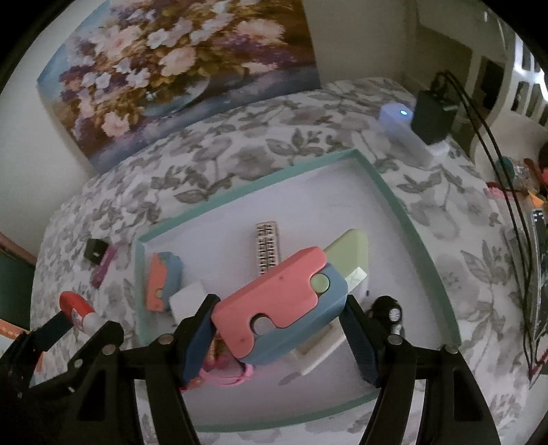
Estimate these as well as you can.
Input: need distance the point at 276,166 to the point at 410,162
Use centimeters. Answer in JSON.
Output: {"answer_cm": 17.9}
Input: Length of the straight line joining the point at 257,166 and the point at 180,249, in centimeters? Answer in JSON.
Output: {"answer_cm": 14.4}
Input: Find the distance between the point at 313,361 and the camera. Use centimeters. Answer in JSON.
Output: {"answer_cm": 13.6}
Input: What's the distance from my viewpoint to the point at 410,162, in centimeters? Answer in JSON.
Output: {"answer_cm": 22.3}
Input: Is the point at 406,329 nearer the camera than the point at 180,249, or is it the reverse? Answer in JSON.
Output: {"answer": "point at 406,329"}
Input: Can you tell how far the point at 257,166 is from the camera, in centimeters? Answer in JSON.
Output: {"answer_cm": 26.6}
